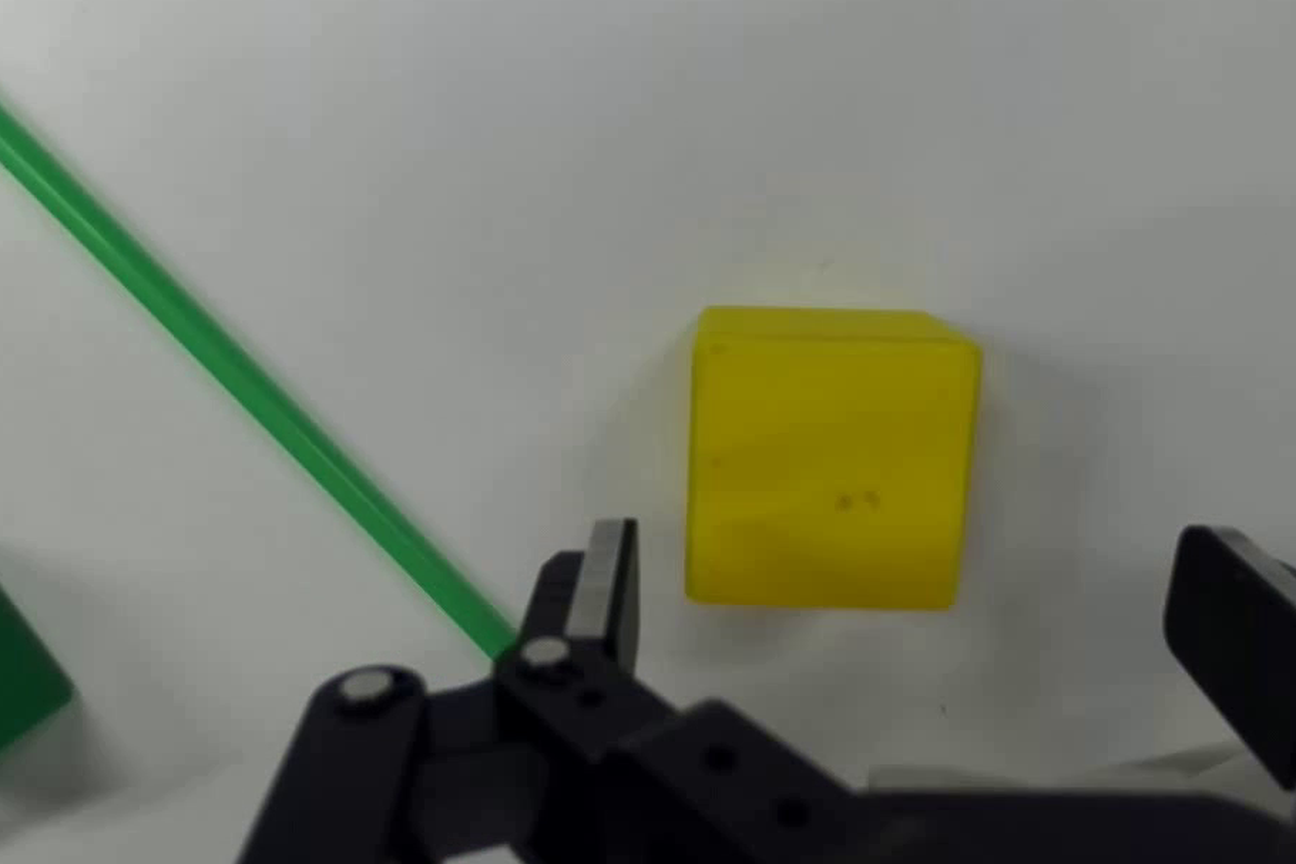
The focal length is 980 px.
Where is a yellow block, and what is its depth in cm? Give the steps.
Position in the image: (838, 390)
Edge pixels: (689, 452), (968, 463)
Span in pixels = √((968 - 689)² + (463 - 452)²) = 279 px
Real span ≈ 4.9 cm
Depth = focal length × real span / span in pixels = 980 × 4.9 / 279 = 17.2 cm
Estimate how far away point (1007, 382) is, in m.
0.215
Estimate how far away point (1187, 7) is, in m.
0.196
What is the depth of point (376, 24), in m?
0.200
